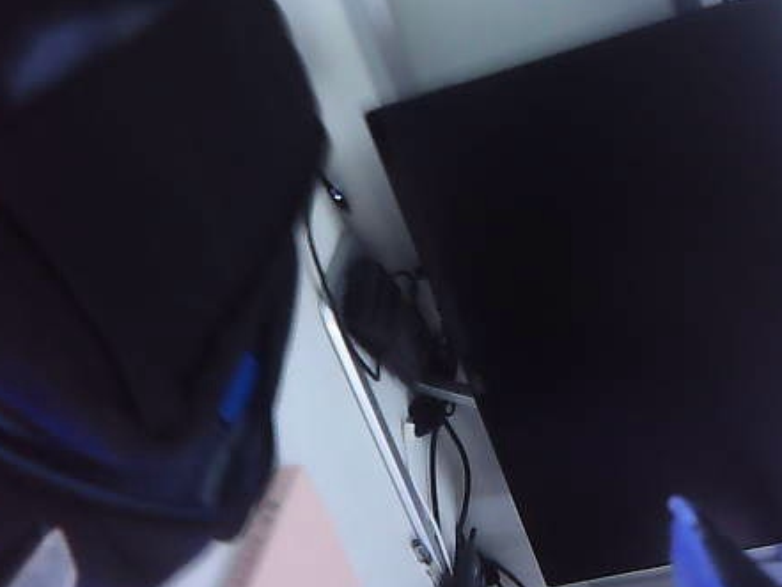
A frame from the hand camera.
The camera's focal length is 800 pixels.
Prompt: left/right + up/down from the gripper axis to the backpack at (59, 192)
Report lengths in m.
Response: Left 0.124 meters, down 0.049 meters.

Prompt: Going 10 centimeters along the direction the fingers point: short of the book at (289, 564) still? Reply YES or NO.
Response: YES.

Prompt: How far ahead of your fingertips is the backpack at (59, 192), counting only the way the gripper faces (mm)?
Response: 178 millimeters.

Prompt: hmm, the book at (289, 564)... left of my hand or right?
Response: Left.

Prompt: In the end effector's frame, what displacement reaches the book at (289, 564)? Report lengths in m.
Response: Left 0.082 meters, down 0.324 meters, forward 0.243 meters.

